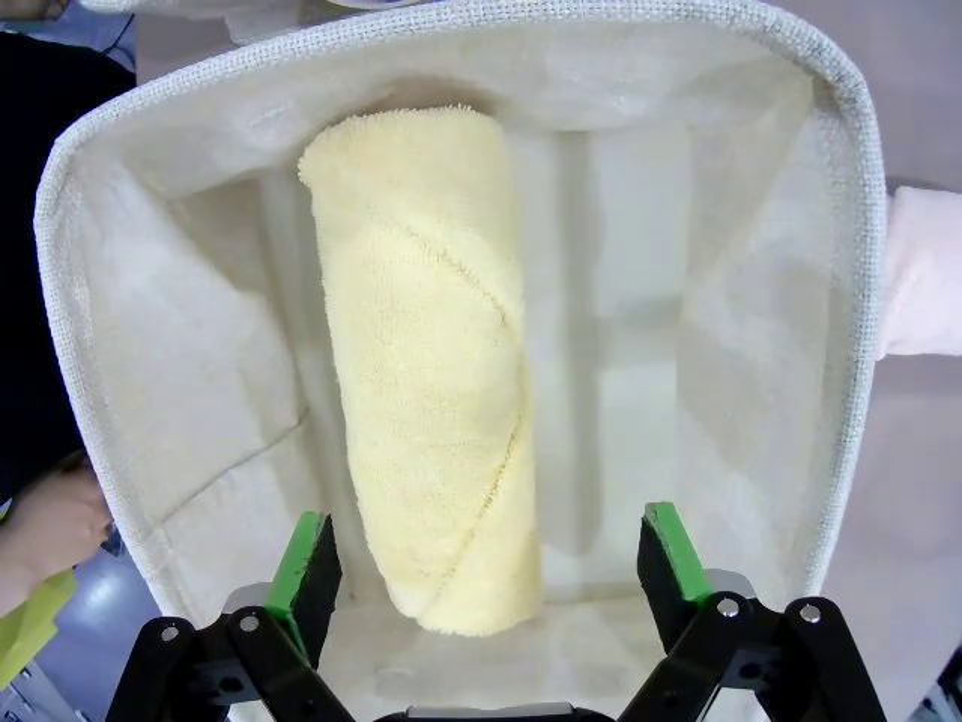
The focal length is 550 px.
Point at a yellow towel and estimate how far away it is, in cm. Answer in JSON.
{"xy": [412, 191], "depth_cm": 15.2}
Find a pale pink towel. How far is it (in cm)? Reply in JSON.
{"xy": [923, 248], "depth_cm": 15.1}
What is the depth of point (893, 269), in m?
0.154
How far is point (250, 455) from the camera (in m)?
0.214
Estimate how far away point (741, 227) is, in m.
0.166
